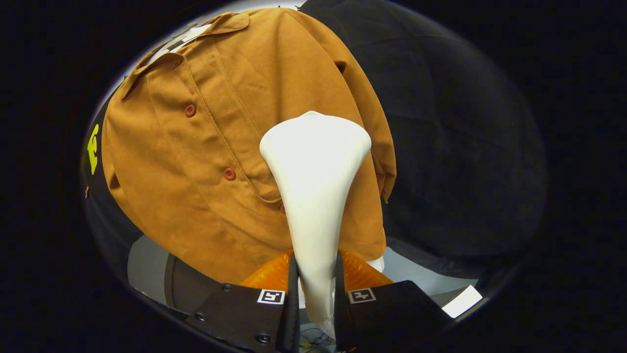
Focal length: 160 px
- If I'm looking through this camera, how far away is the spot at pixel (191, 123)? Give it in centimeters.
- Roughly 13.3 cm from the viewpoint.
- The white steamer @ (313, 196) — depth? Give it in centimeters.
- The white steamer @ (313, 196) sits about 11.7 cm away.
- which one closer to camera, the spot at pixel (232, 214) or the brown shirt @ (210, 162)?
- It's the brown shirt @ (210, 162).
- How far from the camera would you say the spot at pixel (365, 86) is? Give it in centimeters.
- It's about 19.0 cm away.
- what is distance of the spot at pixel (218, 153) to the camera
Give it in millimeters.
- It's 162 mm away.
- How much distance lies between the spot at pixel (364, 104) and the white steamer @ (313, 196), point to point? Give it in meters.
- Best guess: 0.186 m.
